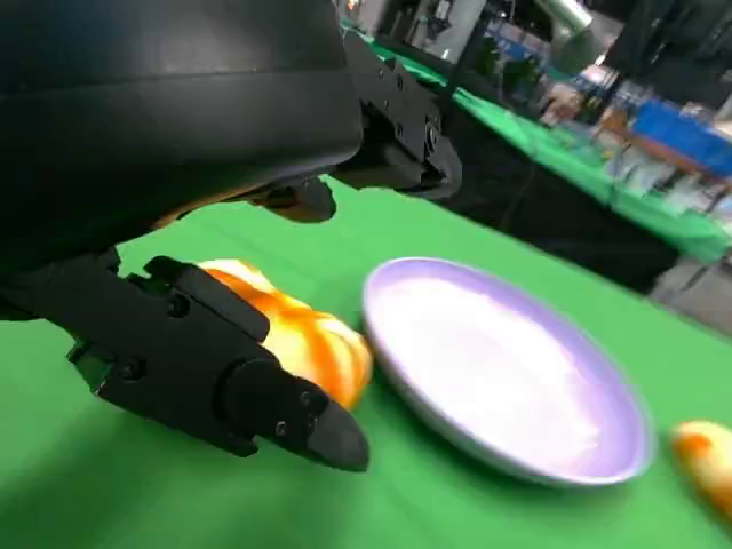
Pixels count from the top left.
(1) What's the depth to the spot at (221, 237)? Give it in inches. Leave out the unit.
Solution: 12.7
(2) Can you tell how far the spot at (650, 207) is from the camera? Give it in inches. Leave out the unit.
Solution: 36.6
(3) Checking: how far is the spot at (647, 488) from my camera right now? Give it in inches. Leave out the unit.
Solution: 10.5
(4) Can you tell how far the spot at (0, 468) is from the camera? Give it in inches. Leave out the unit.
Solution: 5.7
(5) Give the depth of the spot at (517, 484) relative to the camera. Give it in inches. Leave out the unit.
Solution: 9.0
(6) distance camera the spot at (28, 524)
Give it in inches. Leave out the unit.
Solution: 5.3
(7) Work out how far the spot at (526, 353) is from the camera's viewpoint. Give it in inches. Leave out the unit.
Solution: 13.5
